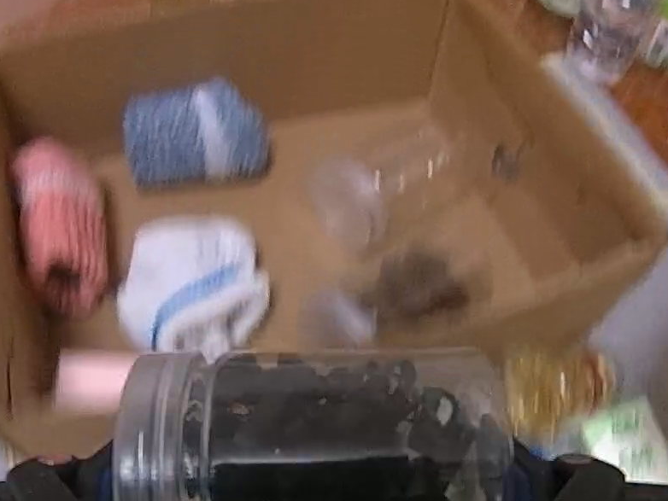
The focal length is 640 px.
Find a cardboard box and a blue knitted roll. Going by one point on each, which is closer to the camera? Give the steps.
Cardboard box: pixel (336, 66), depth ~ 39.0 cm
Blue knitted roll: pixel (203, 132), depth ~ 34.9 cm
Comparison: 34.9 < 39.0
Answer: blue knitted roll
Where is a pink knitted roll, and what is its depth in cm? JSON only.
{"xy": [56, 190], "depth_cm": 30.1}
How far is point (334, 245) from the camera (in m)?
0.37
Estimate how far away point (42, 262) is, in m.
0.28
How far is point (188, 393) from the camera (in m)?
0.11
